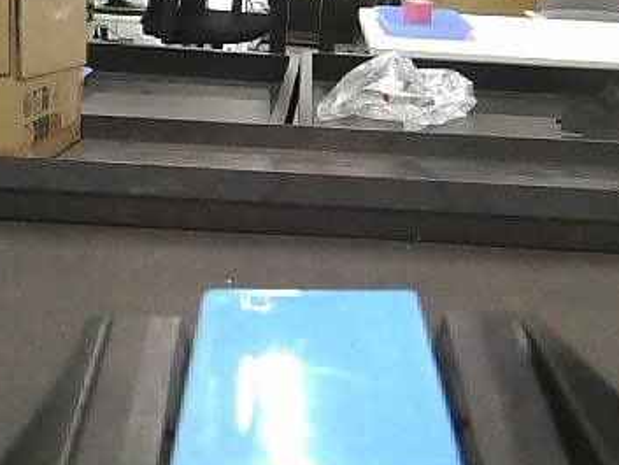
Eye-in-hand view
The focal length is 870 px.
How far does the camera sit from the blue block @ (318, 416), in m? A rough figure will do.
0.09 metres.
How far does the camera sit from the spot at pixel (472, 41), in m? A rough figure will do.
2.05 metres.
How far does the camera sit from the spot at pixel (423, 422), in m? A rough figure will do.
0.09 metres.
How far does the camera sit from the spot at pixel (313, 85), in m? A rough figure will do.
1.74 metres.
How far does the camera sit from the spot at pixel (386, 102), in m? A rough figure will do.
1.60 metres.
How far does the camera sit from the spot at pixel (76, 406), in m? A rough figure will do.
0.09 metres.
